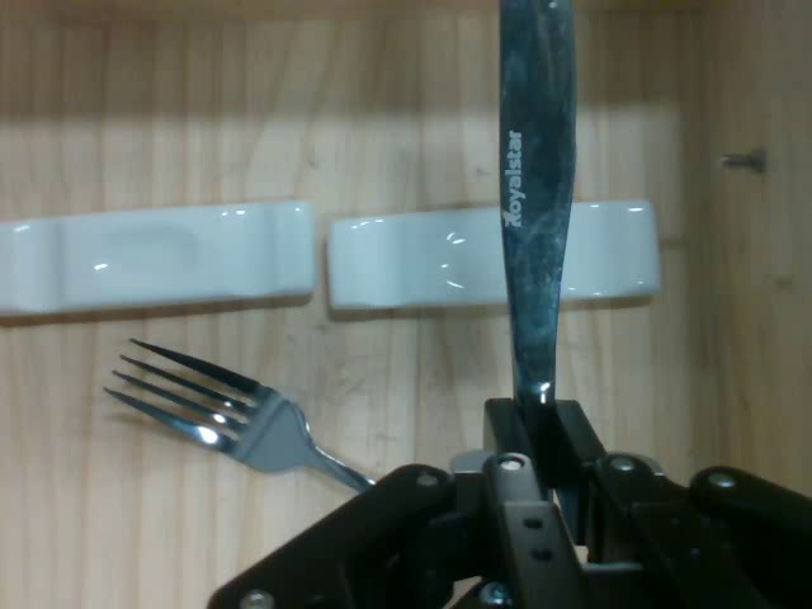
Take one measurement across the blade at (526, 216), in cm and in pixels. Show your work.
Real span ≈ 1.5 cm
Endpoints: (501, 216), (569, 216)
Apparent span = 569 - 501 = 68 px
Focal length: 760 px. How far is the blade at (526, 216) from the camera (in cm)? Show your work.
Depth = focal length * real span / apparent span = 760 * 1.5 / 68 = 16.8 cm
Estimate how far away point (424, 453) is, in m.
0.27
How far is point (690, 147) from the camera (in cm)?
28.2
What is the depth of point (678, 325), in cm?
27.5
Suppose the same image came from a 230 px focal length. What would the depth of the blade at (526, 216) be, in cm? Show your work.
Depth = focal length * real span / apparent span = 230 * 1.5 / 68 = 5.1 cm
